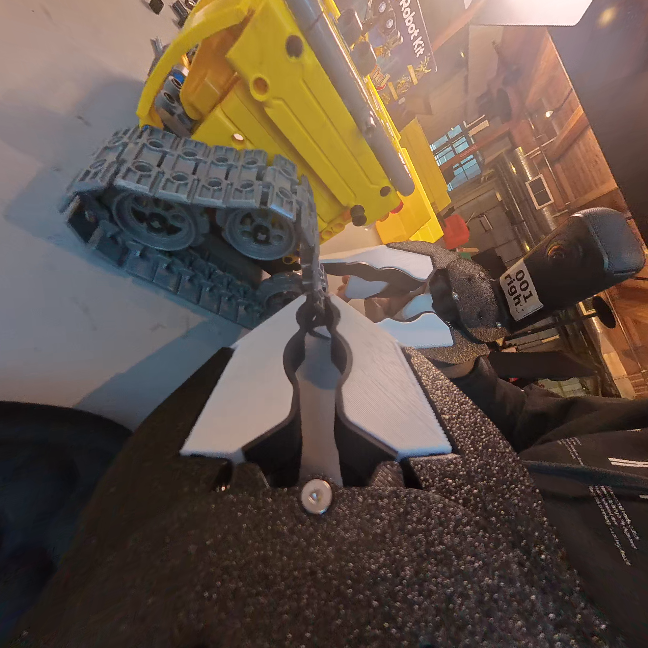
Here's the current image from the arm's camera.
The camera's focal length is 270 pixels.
Question: what is distance of the spot at pixel (252, 366) to the camera
Answer: 9 cm

Question: How much distance separates the camera from the spot at pixel (201, 546)?
Answer: 5 cm

Question: How far off is the spot at pixel (189, 577) from the spot at pixel (540, 209)?
Answer: 651 cm

Question: Report the depth value at the spot at pixel (595, 388).
Answer: 479 cm

Question: What's the distance from my viewpoint to the spot at pixel (189, 577)?
Answer: 4 cm

Question: Does the spot at pixel (540, 209) lie beyond 200 cm of the camera?
Answer: yes

Question: In the actual world, the spot at pixel (201, 546) is how far from the spot at pixel (434, 79)?
Answer: 385 cm

